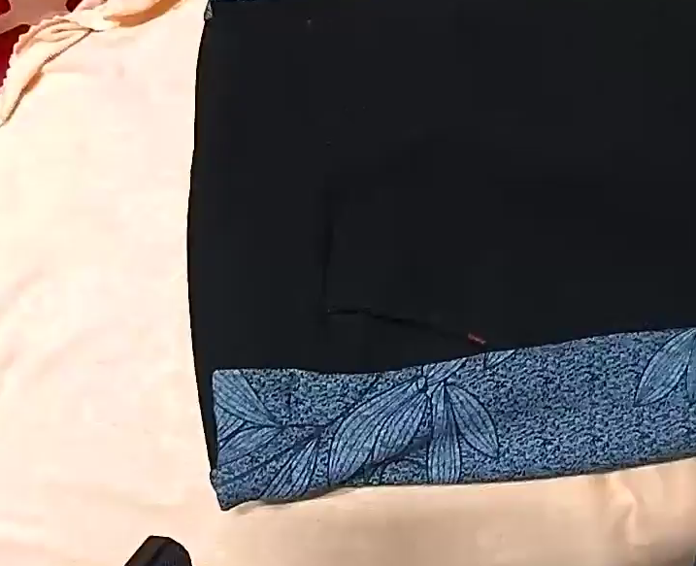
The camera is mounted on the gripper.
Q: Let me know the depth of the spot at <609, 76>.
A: roughly 0.312 m
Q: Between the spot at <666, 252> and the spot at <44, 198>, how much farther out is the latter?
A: roughly 0.116 m
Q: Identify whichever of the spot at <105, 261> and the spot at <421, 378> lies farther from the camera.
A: the spot at <105, 261>
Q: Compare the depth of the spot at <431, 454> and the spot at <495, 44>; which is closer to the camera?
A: the spot at <431, 454>
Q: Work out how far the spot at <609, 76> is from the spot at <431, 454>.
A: roughly 0.235 m
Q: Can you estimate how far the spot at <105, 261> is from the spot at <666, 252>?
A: roughly 0.316 m
